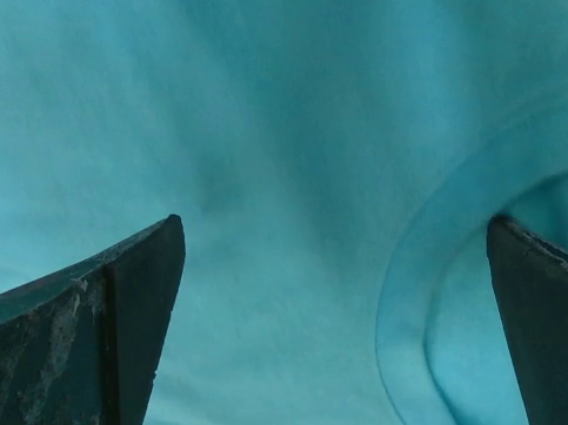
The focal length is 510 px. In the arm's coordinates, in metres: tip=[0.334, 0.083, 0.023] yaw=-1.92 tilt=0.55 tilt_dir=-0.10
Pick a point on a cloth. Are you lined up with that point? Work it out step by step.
Cloth: at (346, 61)
Going straight down, the gripper lands at: (339, 218)
Offset right in the image: about 0.002 m
Offset up in the image: about 0.048 m
Image right, in the arm's axes = (cos(yaw), sin(yaw)) = (cos(-1.92), sin(-1.92)) = (-0.342, -0.940)
Image up, in the arm's axes = (-sin(yaw), cos(yaw)) = (0.940, -0.342)
Move = offset right * image right + offset up * image up = 0.002 * (-0.342, -0.940) + 0.048 * (0.940, -0.342) = (0.044, -0.018) m
New position = tip + move = (0.334, 0.083) + (0.044, -0.018) = (0.378, 0.065) m
Length of the move = sqrt(0.044^2 + (-0.018)^2) = 0.048 m
Lined up (within 0.02 m)? 0.048 >= 0.02, so no
